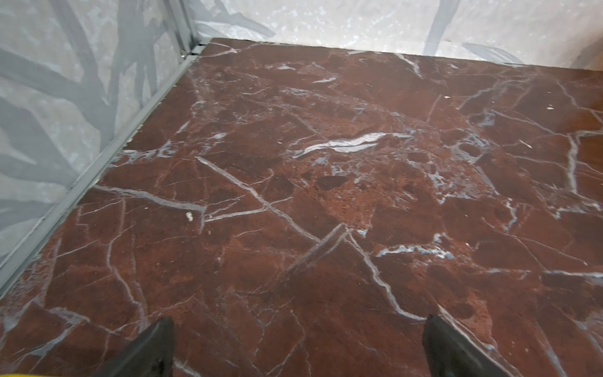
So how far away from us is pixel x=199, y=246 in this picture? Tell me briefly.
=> Approximately 18.5 cm.
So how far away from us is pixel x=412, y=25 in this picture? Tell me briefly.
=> Approximately 36.1 cm.
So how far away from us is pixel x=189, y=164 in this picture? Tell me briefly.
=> Approximately 23.2 cm.
